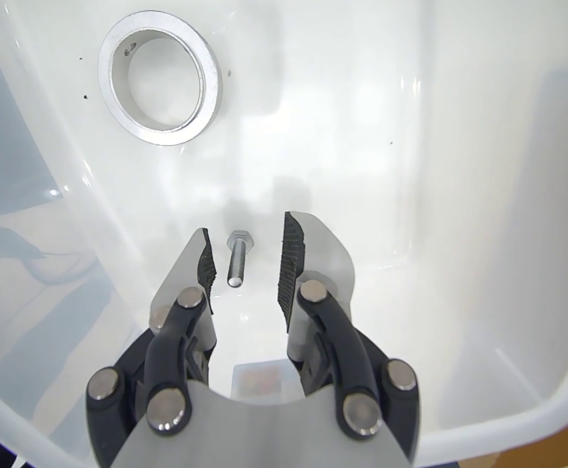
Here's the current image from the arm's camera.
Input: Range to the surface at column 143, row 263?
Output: 15.9 centimeters
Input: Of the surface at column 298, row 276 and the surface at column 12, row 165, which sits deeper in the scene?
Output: The surface at column 12, row 165
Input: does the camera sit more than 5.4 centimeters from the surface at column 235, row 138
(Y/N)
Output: Y
